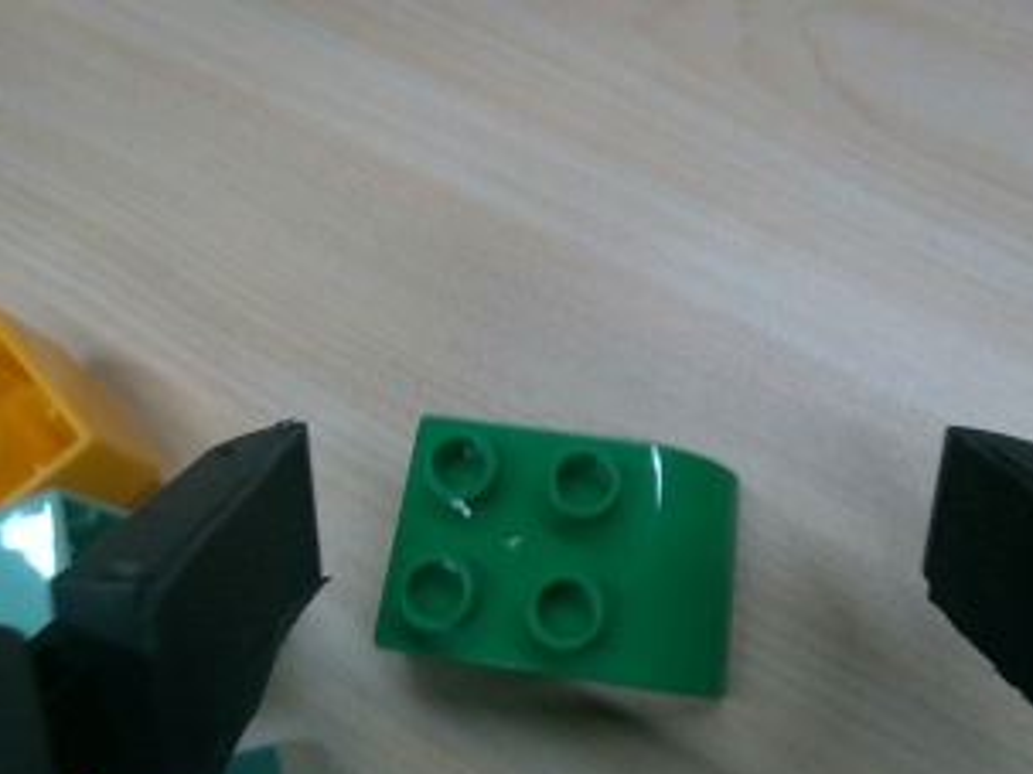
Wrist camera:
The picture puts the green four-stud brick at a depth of 3.9 inches.
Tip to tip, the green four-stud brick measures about 1.9 inches.
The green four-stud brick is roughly 1.2 inches across.
